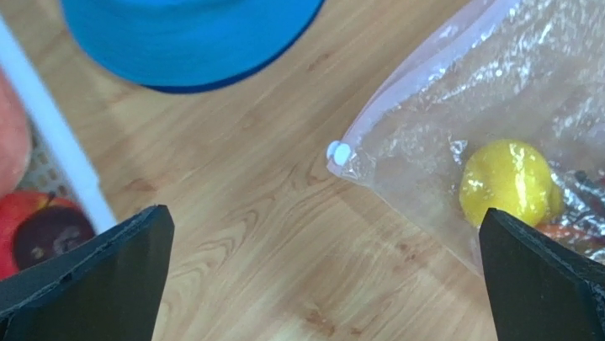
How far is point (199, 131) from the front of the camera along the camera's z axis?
463mm

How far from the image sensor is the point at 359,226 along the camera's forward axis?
45.2 cm

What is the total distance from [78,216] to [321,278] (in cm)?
19.3

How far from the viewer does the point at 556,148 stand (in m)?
0.45

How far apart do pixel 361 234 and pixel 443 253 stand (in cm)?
6.9

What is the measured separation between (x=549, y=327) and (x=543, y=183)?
0.30 metres

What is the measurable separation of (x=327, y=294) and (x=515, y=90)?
0.23 metres

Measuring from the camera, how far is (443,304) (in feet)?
1.46

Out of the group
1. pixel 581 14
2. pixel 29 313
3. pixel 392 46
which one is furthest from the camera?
pixel 392 46

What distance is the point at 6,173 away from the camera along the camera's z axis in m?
0.41

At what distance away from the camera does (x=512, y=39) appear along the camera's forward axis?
41.9cm

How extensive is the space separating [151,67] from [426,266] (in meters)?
0.28

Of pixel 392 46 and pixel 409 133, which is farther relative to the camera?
pixel 392 46

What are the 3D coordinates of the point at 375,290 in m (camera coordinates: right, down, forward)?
(0.060, 0.097, 0.447)

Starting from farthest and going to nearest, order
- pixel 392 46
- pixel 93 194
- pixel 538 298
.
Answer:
pixel 392 46
pixel 93 194
pixel 538 298

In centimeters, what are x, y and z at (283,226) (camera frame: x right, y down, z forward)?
(-1.5, 4.6, 45.4)

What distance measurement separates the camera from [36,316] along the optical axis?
0.08 m

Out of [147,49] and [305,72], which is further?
[305,72]

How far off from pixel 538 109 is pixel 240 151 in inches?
9.92

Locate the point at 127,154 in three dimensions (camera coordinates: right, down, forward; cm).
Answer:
(-14.5, -1.4, 46.2)

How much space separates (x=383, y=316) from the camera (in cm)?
44.4

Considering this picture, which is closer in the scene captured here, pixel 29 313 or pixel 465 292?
pixel 29 313

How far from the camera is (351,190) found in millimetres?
456
